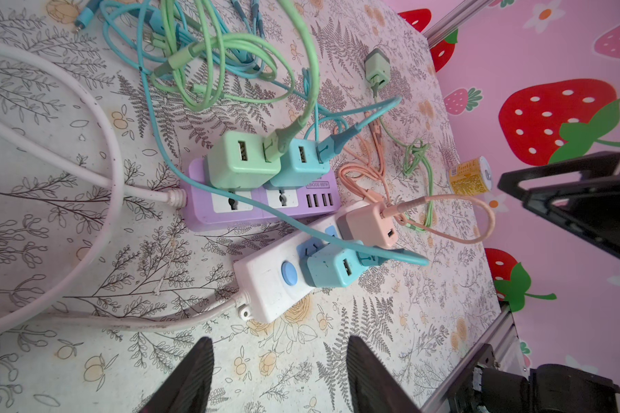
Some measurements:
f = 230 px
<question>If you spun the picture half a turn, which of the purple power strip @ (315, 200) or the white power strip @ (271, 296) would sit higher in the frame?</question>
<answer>the white power strip</answer>
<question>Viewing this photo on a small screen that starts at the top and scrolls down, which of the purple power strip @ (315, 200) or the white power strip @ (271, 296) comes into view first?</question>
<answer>the purple power strip</answer>
